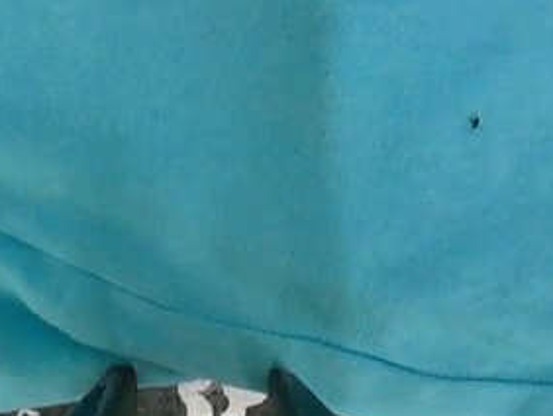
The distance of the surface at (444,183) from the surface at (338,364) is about 0.04 metres.
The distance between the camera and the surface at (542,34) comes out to 0.13 metres.
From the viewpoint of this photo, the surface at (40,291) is 0.13 metres away.
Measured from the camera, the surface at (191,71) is 0.13 metres away.
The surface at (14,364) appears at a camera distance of 0.13 metres.
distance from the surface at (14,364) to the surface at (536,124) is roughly 0.10 metres
